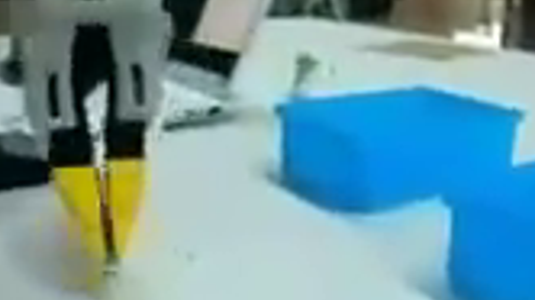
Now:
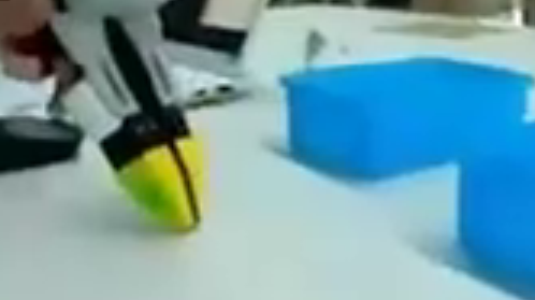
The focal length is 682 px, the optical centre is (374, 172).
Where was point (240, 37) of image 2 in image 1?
[232, 57]
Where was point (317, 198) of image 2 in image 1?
[309, 229]
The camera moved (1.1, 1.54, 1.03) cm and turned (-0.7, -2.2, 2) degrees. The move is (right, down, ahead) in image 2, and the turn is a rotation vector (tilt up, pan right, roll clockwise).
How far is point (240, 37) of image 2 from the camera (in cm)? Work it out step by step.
Same point in image 1: (232, 57)
Lens distortion: small
Without the rotation = (232, 57) rotated by (0.7, 2.2, -2) degrees = (255, 54)
Parallax in y = 54 - 37 = 17 px
Pixels from centre = 54 - 172 = -118 px
Depth = (focal length * move down - pixels from centre * move ahead) / parallax = (682 * 1.54 - (-118) * 1.03) / 17 = (1050.28 - (-121.54)) / 17 = 1171.82 / 17 = 68.9 cm
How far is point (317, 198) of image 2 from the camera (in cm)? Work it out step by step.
Same point in image 1: (309, 229)
Lens distortion: small
Without the rotation = (309, 229) rotated by (0.7, 2.2, -2) degrees = (337, 222)
Parallax in y = 222 - 198 = 24 px
Pixels from centre = 222 - 172 = 50 px
Depth = (focal length * move down - pixels from centre * move ahead) / parallax = (682 * 1.54 - 50 * 1.03) / 24 = (1050.28 - 51.5) / 24 = 998.78 / 24 = 41.6 cm
